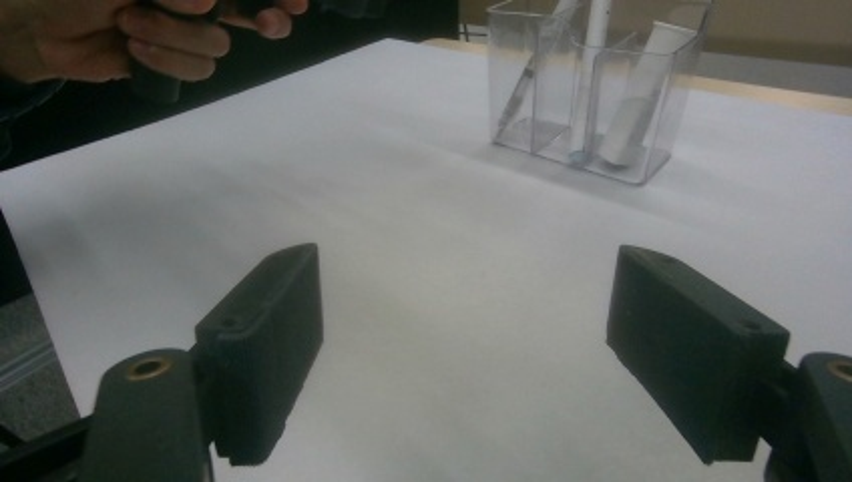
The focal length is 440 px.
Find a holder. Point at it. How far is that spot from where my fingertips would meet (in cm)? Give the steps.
Where the fingertips would meet: pixel (459, 266), depth ≈ 11.2 cm
Holder: pixel (589, 61), depth ≈ 26.8 cm
Ahead = object depth − fingertip depth = 26.8 − 11.2 = 15.6 cm
Right of the fingertips ≈ 9.3 cm
Down from the fingertips ≈ -11.7 cm
Distance = √(ahead² + right² + down²) = √(15.6² + 9.3² + (-11.7)²) = 21.6 cm
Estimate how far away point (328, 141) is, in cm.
39.6
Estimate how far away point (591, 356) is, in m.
0.195
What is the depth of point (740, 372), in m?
0.062
